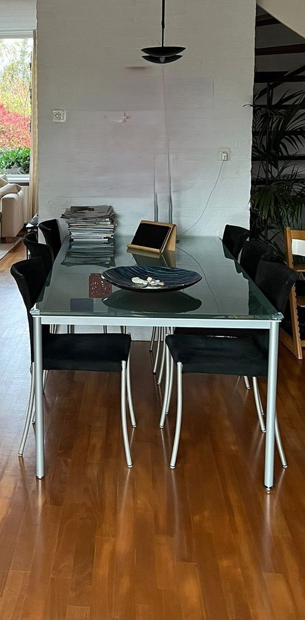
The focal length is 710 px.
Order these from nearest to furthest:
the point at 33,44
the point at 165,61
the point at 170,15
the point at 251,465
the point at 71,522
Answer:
the point at 71,522 → the point at 251,465 → the point at 165,61 → the point at 170,15 → the point at 33,44

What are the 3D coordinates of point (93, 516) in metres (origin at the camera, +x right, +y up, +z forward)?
(-0.22, -0.77, 2.64)

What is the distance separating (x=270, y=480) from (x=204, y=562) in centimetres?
61

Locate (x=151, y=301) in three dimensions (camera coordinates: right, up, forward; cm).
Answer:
(-1, 4, 296)

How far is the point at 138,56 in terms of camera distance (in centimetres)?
459

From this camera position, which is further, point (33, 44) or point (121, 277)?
point (33, 44)

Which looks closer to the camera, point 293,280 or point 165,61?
point 293,280

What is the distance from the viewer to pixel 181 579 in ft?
7.43

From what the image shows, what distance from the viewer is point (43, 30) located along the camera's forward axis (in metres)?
4.54

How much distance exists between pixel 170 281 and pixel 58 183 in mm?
1882

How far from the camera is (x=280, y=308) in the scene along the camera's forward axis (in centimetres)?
291

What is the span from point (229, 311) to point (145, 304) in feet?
1.15

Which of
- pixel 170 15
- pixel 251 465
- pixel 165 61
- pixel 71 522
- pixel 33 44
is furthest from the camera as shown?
pixel 33 44

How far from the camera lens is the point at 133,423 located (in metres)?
3.44

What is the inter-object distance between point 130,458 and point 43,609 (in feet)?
3.31

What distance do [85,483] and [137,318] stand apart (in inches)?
28.6

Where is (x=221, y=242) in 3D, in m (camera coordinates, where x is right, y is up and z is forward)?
(0.45, 0.44, 4.59)

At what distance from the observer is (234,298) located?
299cm

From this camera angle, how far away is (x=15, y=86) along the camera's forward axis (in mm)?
10227

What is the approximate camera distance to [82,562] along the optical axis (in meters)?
2.35

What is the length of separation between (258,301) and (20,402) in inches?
58.5

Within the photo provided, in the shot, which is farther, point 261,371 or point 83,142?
point 83,142

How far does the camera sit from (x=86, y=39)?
15.0ft
